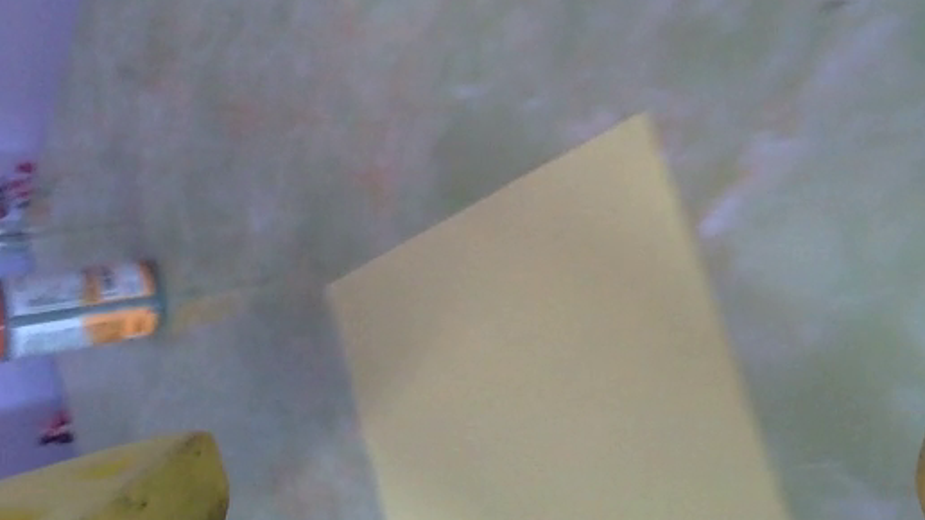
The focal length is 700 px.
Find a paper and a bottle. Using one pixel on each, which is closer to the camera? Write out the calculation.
Paper: pixel (558, 422), depth: about 23.5 cm
Bottle: pixel (33, 314), depth: about 42.1 cm
Compare the depths: 23.5 < 42.1
Closer to the camera: paper
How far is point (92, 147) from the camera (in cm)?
56.2
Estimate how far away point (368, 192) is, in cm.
30.1
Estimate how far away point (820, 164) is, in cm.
17.0
